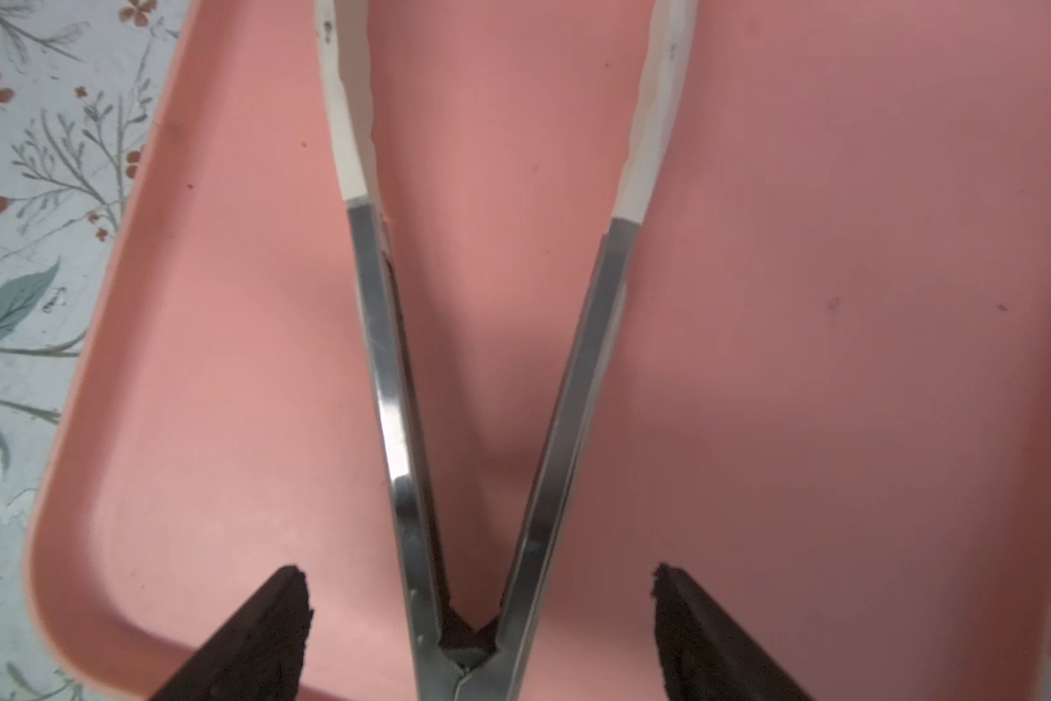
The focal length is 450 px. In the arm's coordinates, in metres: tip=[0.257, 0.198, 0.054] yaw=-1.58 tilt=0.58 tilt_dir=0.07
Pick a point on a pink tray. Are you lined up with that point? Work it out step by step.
Pink tray: pixel (819, 364)
Where the gripper would land: (486, 538)
Error right in the image: about 0.099 m
Error up in the image: about 0.046 m
Image right, in the arm's axes = (cos(yaw), sin(yaw)) = (cos(-1.58), sin(-1.58)) = (-0.009, -1.000)
Image up, in the arm's axes = (-sin(yaw), cos(yaw)) = (1.000, -0.009)
Move = error right * image right + error up * image up = 0.099 * (-0.009, -1.000) + 0.046 * (1.000, -0.009) = (0.045, -0.099) m
Target = tip + move = (0.257, 0.198) + (0.045, -0.099) = (0.302, 0.099) m
Distance to move = sqrt(0.045^2 + (-0.099)^2) = 0.109 m
Lined up (within 0.02 m)? 0.109 >= 0.02, so no
